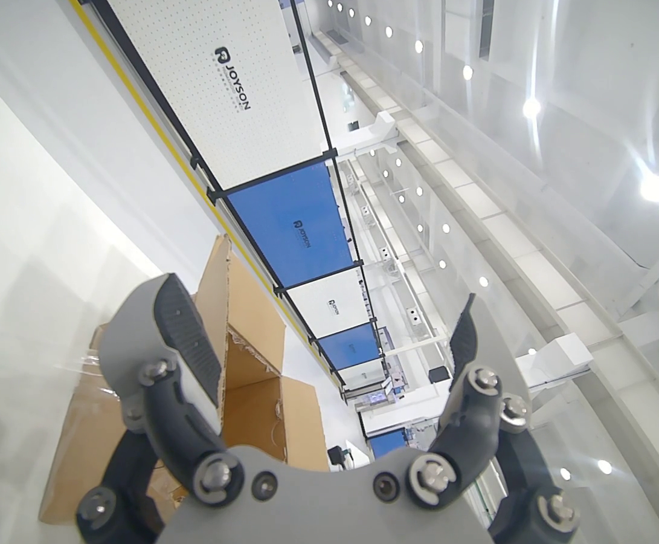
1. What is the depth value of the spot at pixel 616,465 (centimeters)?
About 386.7 centimeters from the camera.
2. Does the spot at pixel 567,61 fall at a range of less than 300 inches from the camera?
yes
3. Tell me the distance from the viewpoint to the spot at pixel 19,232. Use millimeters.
That's 328 millimeters.
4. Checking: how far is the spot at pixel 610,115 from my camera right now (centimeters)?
Around 327.4 centimeters.
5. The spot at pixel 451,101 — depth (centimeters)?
Depth: 593.1 centimeters.
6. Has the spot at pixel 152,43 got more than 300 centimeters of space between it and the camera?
no
